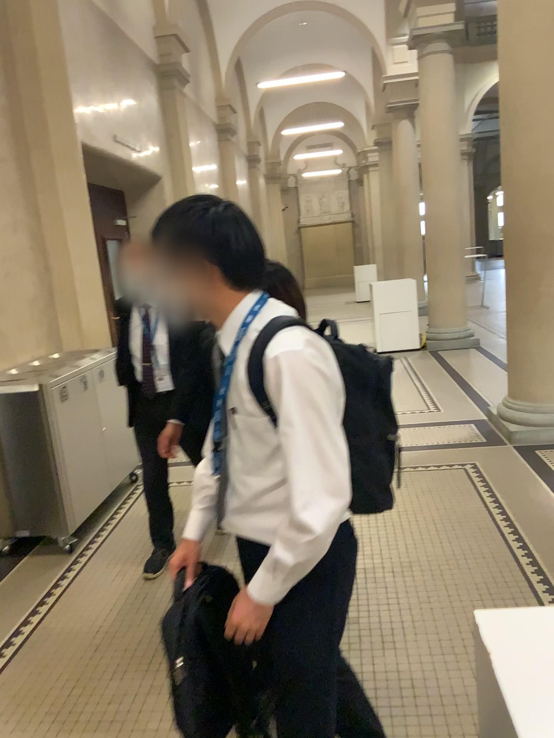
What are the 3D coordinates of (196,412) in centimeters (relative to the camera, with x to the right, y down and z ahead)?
(-41, 27, 318)

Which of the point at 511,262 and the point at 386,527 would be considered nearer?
the point at 386,527

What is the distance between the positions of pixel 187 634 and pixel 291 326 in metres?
0.78

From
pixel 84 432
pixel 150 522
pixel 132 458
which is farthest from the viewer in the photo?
pixel 132 458

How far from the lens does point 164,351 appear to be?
3.09 metres

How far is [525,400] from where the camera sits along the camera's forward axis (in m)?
4.63

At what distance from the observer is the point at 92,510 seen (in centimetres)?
393

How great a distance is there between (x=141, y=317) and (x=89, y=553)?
54.7 inches

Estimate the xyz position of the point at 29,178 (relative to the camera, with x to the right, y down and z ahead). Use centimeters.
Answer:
(-179, -132, 447)

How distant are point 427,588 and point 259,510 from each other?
1.71 metres

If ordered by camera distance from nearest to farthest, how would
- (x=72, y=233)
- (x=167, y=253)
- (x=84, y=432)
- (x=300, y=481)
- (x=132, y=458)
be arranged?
(x=300, y=481), (x=167, y=253), (x=84, y=432), (x=132, y=458), (x=72, y=233)

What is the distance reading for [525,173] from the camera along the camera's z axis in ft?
14.0

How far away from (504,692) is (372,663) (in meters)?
1.72

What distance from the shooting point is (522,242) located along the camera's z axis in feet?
14.3

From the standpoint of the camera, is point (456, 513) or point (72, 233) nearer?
point (456, 513)

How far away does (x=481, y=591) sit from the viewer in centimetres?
272

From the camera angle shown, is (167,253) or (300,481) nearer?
(300,481)

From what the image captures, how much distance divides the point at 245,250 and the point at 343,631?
6.07ft

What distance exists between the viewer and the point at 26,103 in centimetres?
445

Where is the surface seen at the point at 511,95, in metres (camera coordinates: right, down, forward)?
(1.65, -1.86, 4.31)

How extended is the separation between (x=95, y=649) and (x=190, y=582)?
1367 millimetres

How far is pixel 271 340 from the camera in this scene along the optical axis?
1.22 meters

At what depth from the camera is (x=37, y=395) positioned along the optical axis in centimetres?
341
